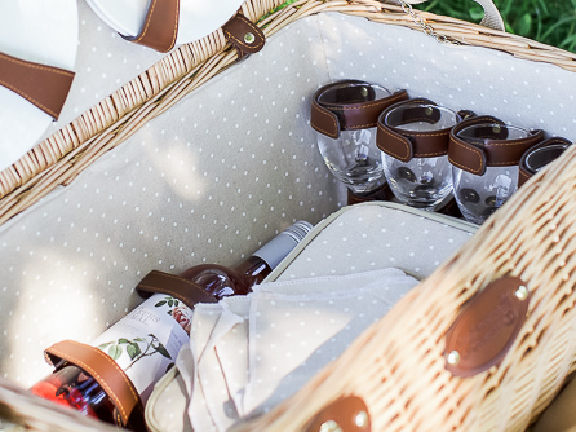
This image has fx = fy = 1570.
Distance of point (186,211) from the lens?
(A) 123.8 centimeters
(B) 556.8 centimeters
(C) 262.5 centimeters
(D) 58.4 centimeters
(A)
I need to know if the fabric napkin roll @ (277,343) is closer than 250 centimeters to the camera.
(A) Yes
(B) No
(A)
Which has the larger distance to the camera, the wine bottle @ (150,335) or point (437,326)?
(A) point (437,326)
(B) the wine bottle @ (150,335)
(B)
the depth at point (487,305)?
(A) 195.9 centimeters
(B) 94.8 centimeters
(B)
